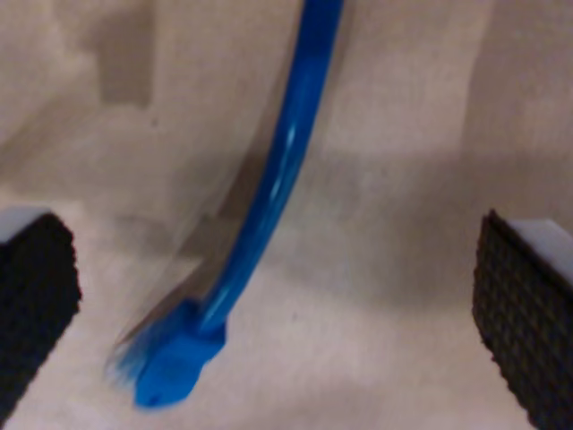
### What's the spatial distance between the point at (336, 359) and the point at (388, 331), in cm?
2.3 cm

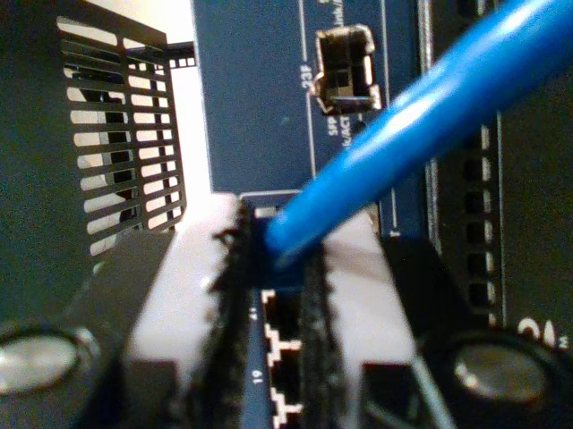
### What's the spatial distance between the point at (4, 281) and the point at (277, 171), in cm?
23.2 cm

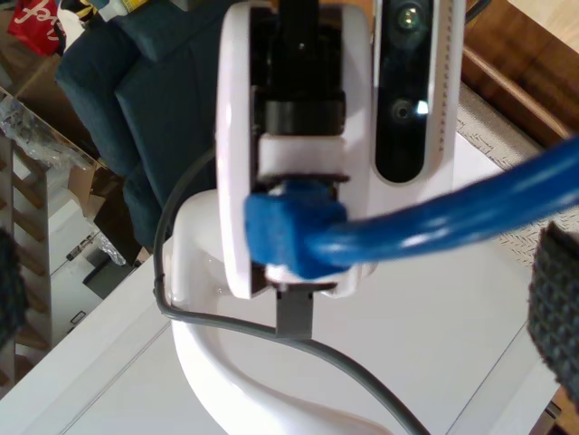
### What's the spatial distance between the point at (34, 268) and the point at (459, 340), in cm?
365.4 cm

